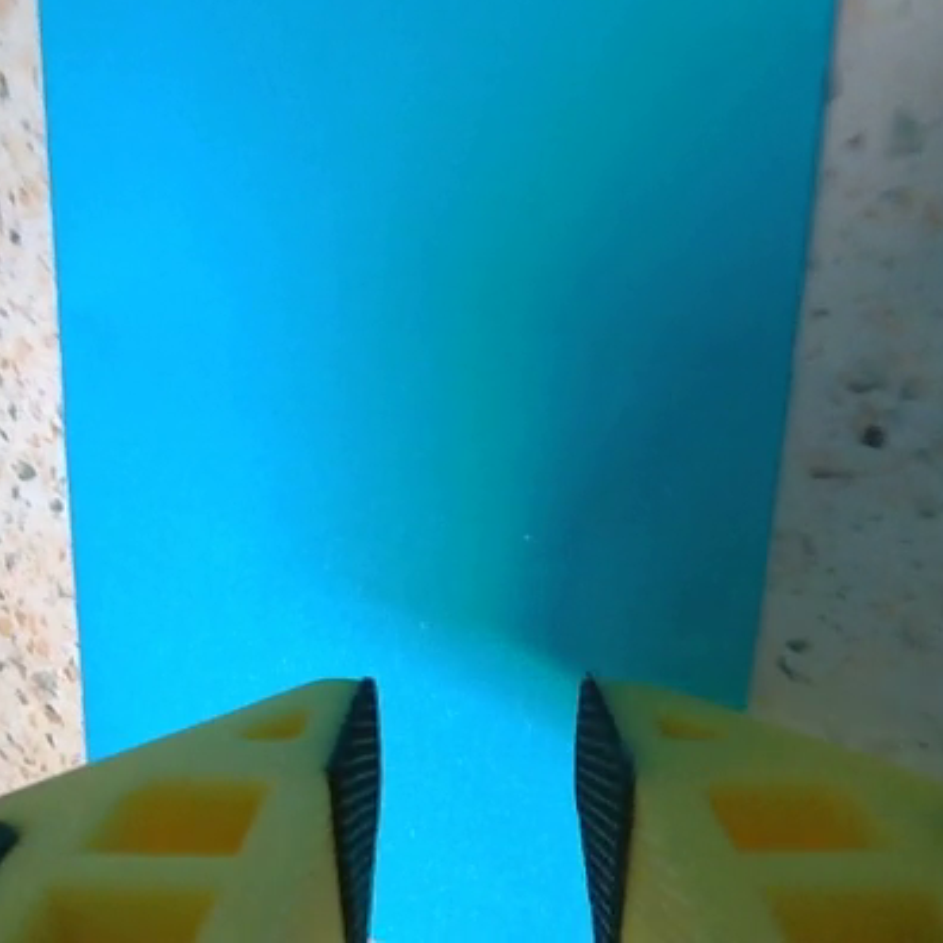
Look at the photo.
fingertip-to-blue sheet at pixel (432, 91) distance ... 65 millimetres
